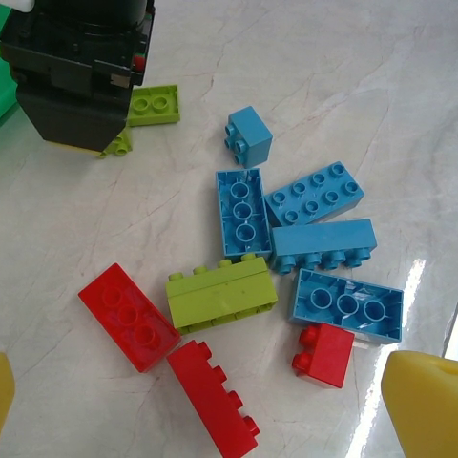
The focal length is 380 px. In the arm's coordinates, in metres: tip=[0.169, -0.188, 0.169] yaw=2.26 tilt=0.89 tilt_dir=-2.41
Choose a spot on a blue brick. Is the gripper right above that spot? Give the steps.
Blue brick: pixel (249, 135)
Spot straight below the gripper: (207, 388)
Offset right in the image ≈ 0.033 m
Offset up in the image ≈ 0.167 m
Image right, in the arm's axes = (cos(yaw), sin(yaw)) = (cos(2.26), sin(2.26)) = (-0.636, 0.772)
Image up, in the arm's axes = (-sin(yaw), cos(yaw)) = (-0.772, -0.636)
Move = offset right * image right + offset up * image up = 0.033 * (-0.636, 0.772) + 0.167 * (-0.772, -0.636) = (-0.150, -0.081) m
Target = tip + move = (0.169, -0.188) + (-0.150, -0.081) = (0.019, -0.269) m
Length of the move = sqrt((-0.150)^2 + (-0.081)^2) = 0.170 m
Lined up (within 0.02 m)? 0.170 >= 0.02, so no
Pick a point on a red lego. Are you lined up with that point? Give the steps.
Red lego: pixel (130, 319)
Spot straight below the gripper: (207, 388)
Offset right in the image ≈ -0.047 m
Offset up in the image ≈ 0.040 m
Image right, in the arm's axes = (cos(yaw), sin(yaw)) = (cos(2.26), sin(2.26)) = (-0.636, 0.772)
Image up, in the arm's axes = (-sin(yaw), cos(yaw)) = (-0.772, -0.636)
Move = offset right * image right + offset up * image up = -0.047 * (-0.636, 0.772) + 0.040 * (-0.772, -0.636) = (-0.001, -0.062) m
Target = tip + move = (0.169, -0.188) + (-0.001, -0.062) = (0.168, -0.250) m
Length of the move = sqrt((-0.001)^2 + (-0.062)^2) = 0.062 m
Lined up (within 0.02 m)? 0.062 >= 0.02, so no
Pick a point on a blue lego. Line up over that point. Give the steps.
Blue lego: pixel (244, 228)
Spot straight below the gripper: (207, 388)
Offset right in the image ≈ 0.027 m
Offset up in the image ≈ 0.101 m
Image right, in the arm's axes = (cos(yaw), sin(yaw)) = (cos(2.26), sin(2.26)) = (-0.636, 0.772)
Image up, in the arm's axes = (-sin(yaw), cos(yaw)) = (-0.772, -0.636)
Move = offset right * image right + offset up * image up = 0.027 * (-0.636, 0.772) + 0.101 * (-0.772, -0.636) = (-0.095, -0.043) m
Target = tip + move = (0.169, -0.188) + (-0.095, -0.043) = (0.074, -0.231) m
Length of the move = sqrt((-0.095)^2 + (-0.043)^2) = 0.104 m
Lined up before the move (within 0.02 m)? 0.104 >= 0.02, so no
